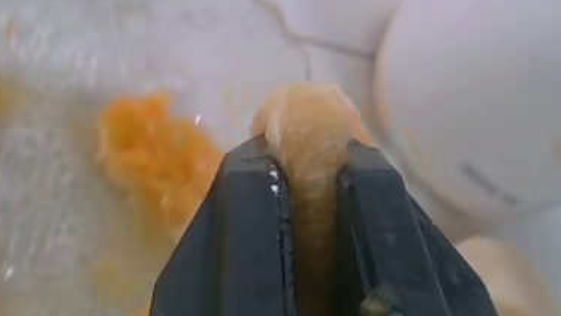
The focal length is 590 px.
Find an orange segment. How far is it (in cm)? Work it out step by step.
Position in the image: (156, 153)
Edge pixels: (126, 188), (192, 122)
Size in pixels = √((192 - 126)² + (188 - 122)²) = 93 px
Real size ≈ 3.2 cm
Distance from the camera = focal length × real size / size in pixels = 590 × 3.2 / 93 = 20.3 cm
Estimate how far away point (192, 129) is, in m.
0.208
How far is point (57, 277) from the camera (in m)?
0.178
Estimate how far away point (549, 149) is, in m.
0.239
